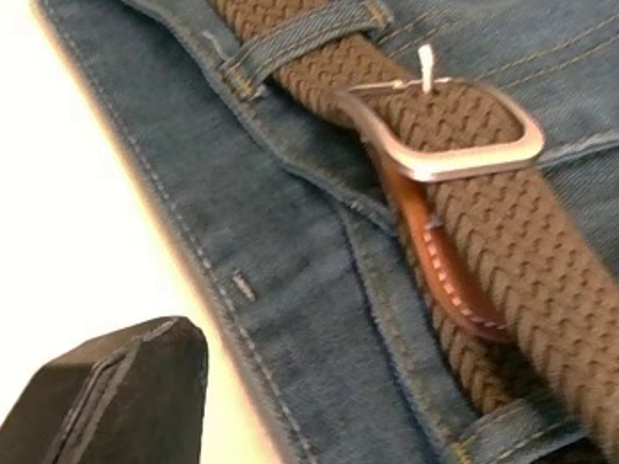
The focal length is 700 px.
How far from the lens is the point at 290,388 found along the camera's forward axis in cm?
15.1

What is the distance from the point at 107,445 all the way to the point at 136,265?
12.0 centimetres

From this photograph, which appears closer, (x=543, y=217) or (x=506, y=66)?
(x=543, y=217)

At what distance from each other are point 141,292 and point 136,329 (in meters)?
0.090

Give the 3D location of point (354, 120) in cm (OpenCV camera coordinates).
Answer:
(1.1, -2.7, 17.0)

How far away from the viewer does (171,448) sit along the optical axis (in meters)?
0.082

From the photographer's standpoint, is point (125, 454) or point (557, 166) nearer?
point (125, 454)

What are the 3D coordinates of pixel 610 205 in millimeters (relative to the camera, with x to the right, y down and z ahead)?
(73, -7, 166)

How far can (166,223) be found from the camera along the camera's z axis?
0.190m

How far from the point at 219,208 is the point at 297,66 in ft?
0.148

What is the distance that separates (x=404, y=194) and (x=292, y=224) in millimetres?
33

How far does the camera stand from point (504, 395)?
0.435 feet

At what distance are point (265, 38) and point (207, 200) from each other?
1.96 inches

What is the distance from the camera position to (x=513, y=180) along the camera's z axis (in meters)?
0.147

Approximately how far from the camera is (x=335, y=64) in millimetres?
194

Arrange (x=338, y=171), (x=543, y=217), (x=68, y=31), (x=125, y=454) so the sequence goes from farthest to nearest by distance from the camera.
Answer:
(x=68, y=31) > (x=338, y=171) > (x=543, y=217) > (x=125, y=454)

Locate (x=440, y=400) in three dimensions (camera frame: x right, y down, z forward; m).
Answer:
(0.027, 0.034, 0.140)

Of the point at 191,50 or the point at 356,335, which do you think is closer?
the point at 356,335

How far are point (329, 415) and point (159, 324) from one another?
0.066 metres

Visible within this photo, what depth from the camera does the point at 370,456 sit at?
139 mm

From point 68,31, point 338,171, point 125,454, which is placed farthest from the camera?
point 68,31

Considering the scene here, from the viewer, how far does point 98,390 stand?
7.1 cm

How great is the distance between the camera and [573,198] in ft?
0.558
